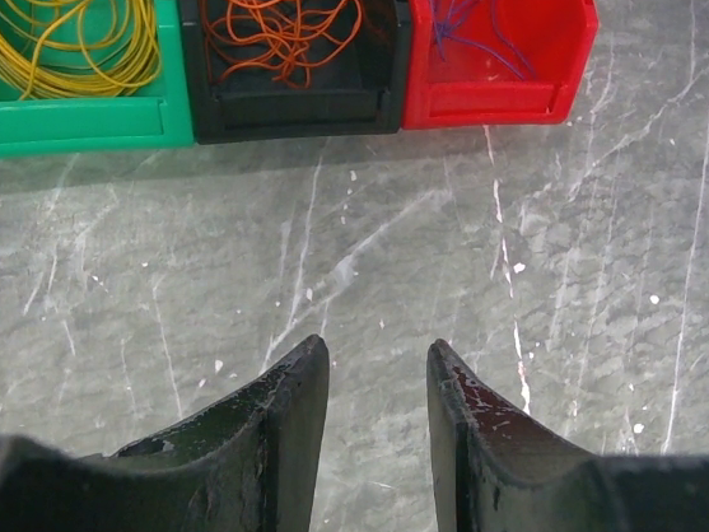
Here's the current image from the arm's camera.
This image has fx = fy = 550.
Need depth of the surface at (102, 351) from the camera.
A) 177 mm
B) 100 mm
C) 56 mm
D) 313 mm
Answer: D
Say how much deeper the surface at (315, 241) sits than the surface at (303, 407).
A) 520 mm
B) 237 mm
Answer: B
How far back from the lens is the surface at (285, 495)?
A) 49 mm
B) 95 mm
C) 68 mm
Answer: B
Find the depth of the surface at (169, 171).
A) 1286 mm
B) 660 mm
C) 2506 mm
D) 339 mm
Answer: D
